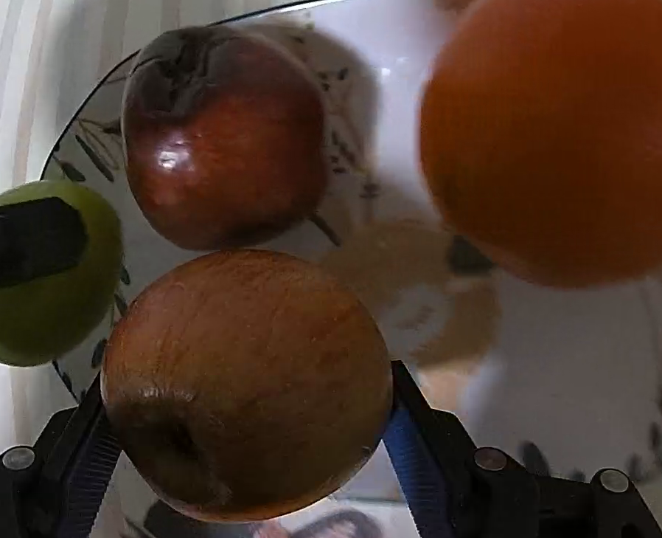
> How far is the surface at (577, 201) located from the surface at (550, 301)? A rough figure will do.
Straight-line distance, the surface at (577, 201) to the surface at (550, 301): 7 cm.
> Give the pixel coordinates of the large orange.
(569, 126)
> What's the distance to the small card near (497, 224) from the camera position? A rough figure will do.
I don't see the small card anywhere in the frame.
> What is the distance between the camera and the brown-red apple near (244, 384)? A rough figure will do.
In camera coordinates, the brown-red apple near (244, 384) has a depth of 8 cm.
